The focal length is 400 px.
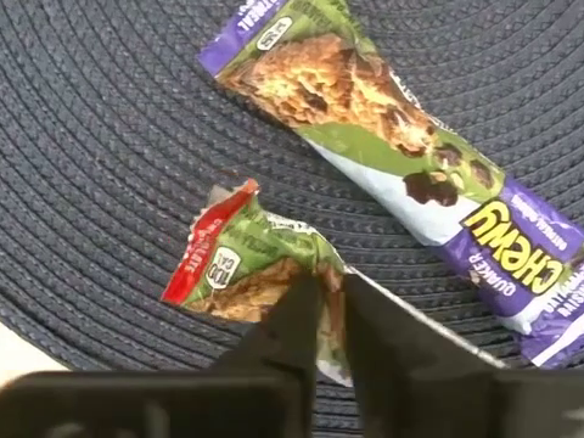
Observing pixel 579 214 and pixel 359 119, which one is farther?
pixel 579 214

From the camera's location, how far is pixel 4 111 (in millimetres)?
117

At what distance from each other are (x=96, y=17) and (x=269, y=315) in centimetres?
10.3

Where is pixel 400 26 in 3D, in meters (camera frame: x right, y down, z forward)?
(0.033, -0.058, 0.119)

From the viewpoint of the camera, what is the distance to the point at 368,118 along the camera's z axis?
103 mm

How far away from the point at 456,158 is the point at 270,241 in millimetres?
54

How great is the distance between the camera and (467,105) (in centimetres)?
12.2

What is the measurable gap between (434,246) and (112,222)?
0.317 feet

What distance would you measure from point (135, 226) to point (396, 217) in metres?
0.079

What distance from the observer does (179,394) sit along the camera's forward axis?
35 mm

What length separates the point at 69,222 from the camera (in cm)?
12.1

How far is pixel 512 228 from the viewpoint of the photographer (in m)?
0.110

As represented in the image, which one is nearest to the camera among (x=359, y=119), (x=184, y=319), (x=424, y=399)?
(x=424, y=399)

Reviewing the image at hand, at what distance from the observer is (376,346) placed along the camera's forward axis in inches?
2.75

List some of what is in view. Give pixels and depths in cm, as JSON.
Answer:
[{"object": "red-ended bar", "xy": [232, 257], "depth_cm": 10.8}]

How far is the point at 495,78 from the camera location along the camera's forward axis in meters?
0.121

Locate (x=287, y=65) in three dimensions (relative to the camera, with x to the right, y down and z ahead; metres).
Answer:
(-0.001, -0.040, 0.103)

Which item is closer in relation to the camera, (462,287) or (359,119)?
(359,119)
